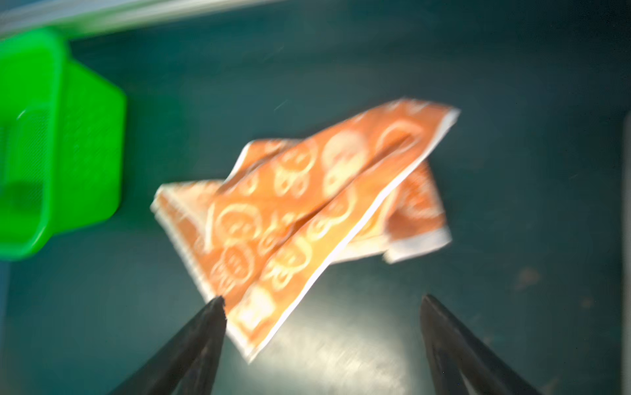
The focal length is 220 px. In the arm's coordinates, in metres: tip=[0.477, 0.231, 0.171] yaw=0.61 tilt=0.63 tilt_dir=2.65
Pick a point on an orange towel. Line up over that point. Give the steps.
Orange towel: at (329, 198)
Spot straight below the gripper: (358, 246)
Gap right in the picture: about -0.026 m
Gap up in the picture: about 0.047 m
Picture right, in the arm's axes = (cos(yaw), sin(yaw)) = (cos(0.61), sin(0.61)) = (0.820, 0.573)
Picture up, in the arm's axes = (-sin(yaw), cos(yaw)) = (-0.573, 0.820)
Move = gap right * picture right + gap up * picture up = -0.026 * (0.820, 0.573) + 0.047 * (-0.573, 0.820) = (-0.048, 0.024) m
Goal = tip + move = (0.477, 0.231) + (-0.048, 0.024) = (0.429, 0.255) m
Length of the move = sqrt((-0.048)^2 + 0.024^2) = 0.054 m
Lined up before moving (within 0.02 m)? 0.054 >= 0.02, so no
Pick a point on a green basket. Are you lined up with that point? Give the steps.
Green basket: at (62, 109)
Spot straight below the gripper: (358, 246)
Gap right in the picture: about -0.331 m
Gap up in the picture: about 0.147 m
Picture right, in the arm's axes = (cos(yaw), sin(yaw)) = (cos(0.61), sin(0.61)) = (0.820, 0.573)
Picture up, in the arm's axes = (-sin(yaw), cos(yaw)) = (-0.573, 0.820)
Move = gap right * picture right + gap up * picture up = -0.331 * (0.820, 0.573) + 0.147 * (-0.573, 0.820) = (-0.356, -0.069) m
Goal = tip + move = (0.477, 0.231) + (-0.356, -0.069) = (0.121, 0.162) m
Length of the move = sqrt((-0.356)^2 + (-0.069)^2) = 0.363 m
Lined up (within 0.02 m)? 0.363 >= 0.02, so no
